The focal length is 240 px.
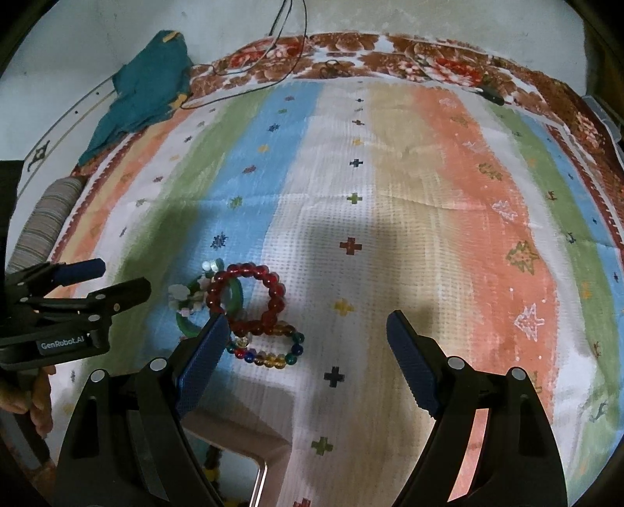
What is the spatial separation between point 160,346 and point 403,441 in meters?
0.233

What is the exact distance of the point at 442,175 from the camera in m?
0.251

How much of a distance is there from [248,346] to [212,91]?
0.725m

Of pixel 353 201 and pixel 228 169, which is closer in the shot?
pixel 353 201

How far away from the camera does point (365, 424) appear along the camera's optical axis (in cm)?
14.0

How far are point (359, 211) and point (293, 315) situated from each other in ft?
0.396

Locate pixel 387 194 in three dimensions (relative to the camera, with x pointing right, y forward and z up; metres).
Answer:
(0.082, 0.243, 0.065)

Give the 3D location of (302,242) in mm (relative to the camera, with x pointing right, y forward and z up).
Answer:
(-8, 229, 12)

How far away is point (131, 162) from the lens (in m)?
0.417

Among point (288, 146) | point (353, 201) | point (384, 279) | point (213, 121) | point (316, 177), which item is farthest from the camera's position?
point (213, 121)

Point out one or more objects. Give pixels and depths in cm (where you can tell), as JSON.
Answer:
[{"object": "teal garment", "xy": [148, 94], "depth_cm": 52.4}, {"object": "pale charm bracelet", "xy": [187, 298]}, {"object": "tray", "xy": [254, 476]}, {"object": "striped roll", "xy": [47, 218]}, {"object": "red bead bracelet", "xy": [250, 298]}, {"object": "multicoloured bead bracelet", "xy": [269, 351]}]

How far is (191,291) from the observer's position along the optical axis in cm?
22.3

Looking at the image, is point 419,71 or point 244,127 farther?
point 419,71

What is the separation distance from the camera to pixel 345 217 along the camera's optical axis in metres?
0.237

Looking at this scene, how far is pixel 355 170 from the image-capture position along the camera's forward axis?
27.1 cm

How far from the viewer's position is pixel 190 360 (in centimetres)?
7.3

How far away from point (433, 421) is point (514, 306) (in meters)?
0.130

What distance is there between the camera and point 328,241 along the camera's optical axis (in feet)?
0.739
